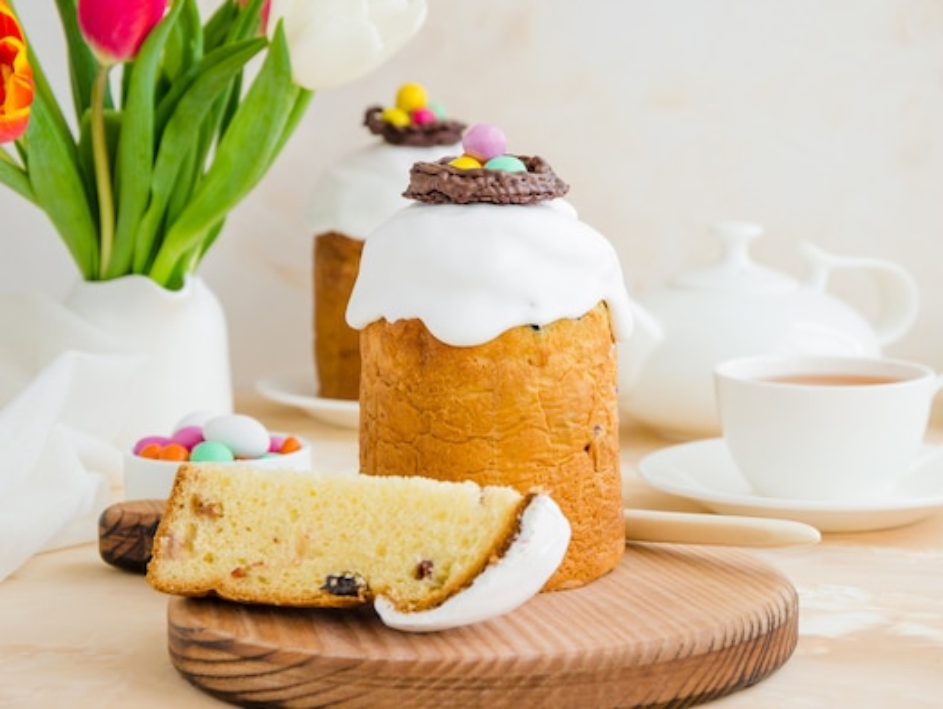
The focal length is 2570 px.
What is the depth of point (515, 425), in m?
0.907
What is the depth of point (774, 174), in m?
1.418
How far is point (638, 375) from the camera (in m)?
1.219
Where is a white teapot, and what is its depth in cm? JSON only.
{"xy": [746, 328], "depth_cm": 121.4}
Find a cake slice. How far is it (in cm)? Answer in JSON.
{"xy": [356, 543], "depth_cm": 86.5}
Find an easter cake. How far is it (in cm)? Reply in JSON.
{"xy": [495, 342], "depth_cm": 89.9}
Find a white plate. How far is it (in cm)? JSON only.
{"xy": [826, 516], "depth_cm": 103.0}
